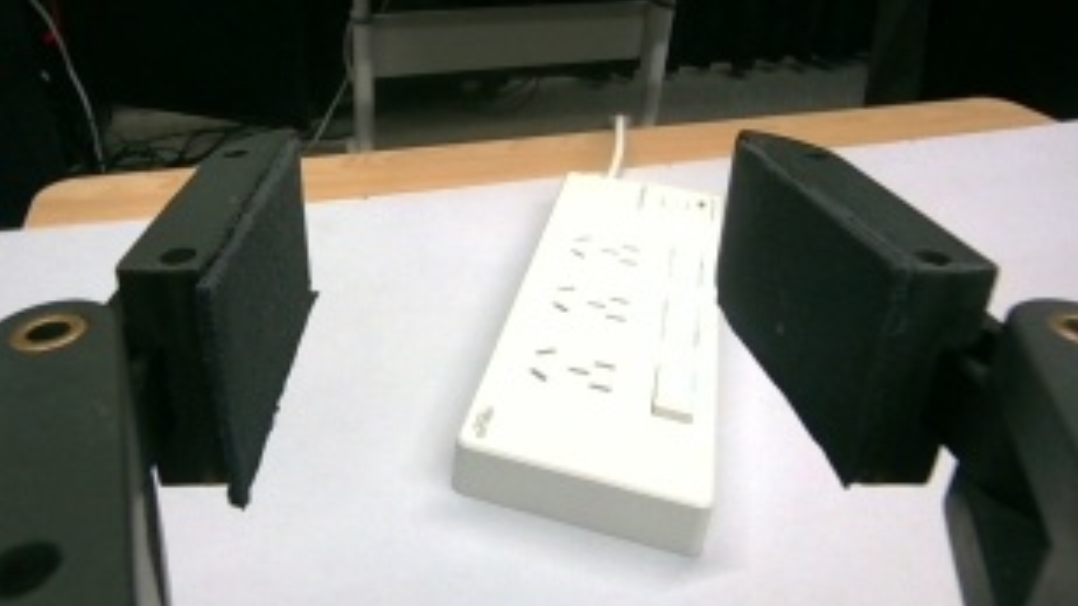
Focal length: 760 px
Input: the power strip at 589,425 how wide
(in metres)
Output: 0.083
